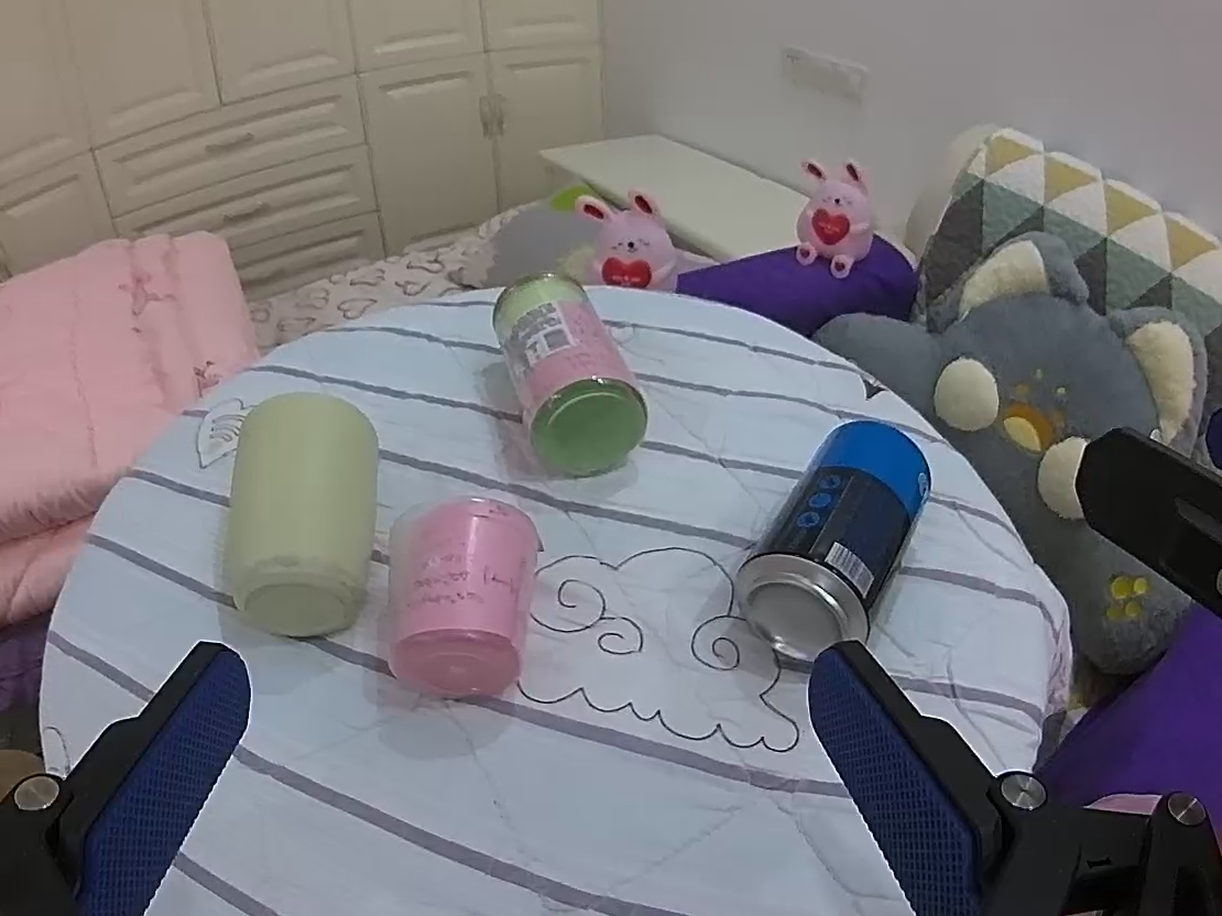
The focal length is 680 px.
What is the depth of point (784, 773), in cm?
23.9
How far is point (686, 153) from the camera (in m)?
1.696
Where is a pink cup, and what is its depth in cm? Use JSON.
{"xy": [460, 593], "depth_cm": 26.1}
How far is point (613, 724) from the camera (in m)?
0.266
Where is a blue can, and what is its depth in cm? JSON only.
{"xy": [838, 544], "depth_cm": 25.4}
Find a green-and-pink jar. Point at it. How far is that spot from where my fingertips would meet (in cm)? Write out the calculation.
Where the fingertips would meet: at (522, 629), depth ≈ 13.1 cm
Green-and-pink jar: at (568, 373), depth ≈ 35.6 cm
Ahead = object depth − fingertip depth = 35.6 − 13.1 = 22.5 cm
Right of the fingertips ≈ 2.4 cm
Down from the fingertips ≈ -7.7 cm
Distance = √(ahead² + right² + down²) = √(22.5² + 2.4² + (-7.7)²) = 23.9 cm
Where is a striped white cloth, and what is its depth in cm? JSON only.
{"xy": [541, 885], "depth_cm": 21.3}
